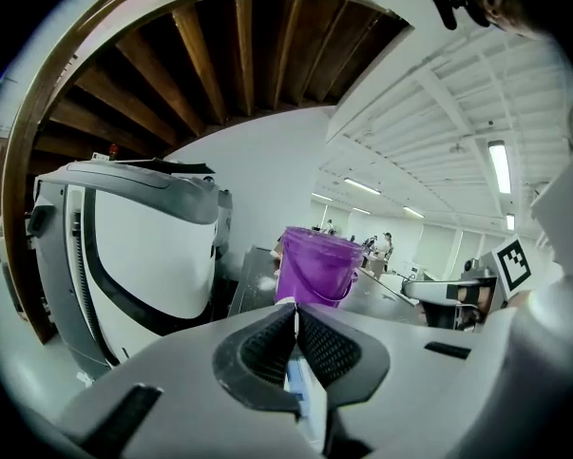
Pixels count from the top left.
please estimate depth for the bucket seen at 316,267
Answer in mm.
Roughly 218 millimeters.
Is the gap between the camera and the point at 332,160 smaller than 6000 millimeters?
Yep.
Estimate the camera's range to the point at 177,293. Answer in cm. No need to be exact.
Somewhere near 30 centimeters.
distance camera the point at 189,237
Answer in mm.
The depth is 317 millimeters.
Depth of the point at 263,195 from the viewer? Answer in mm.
Maybe 1488 millimeters.
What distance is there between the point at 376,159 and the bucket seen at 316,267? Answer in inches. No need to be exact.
My estimate is 123 inches.
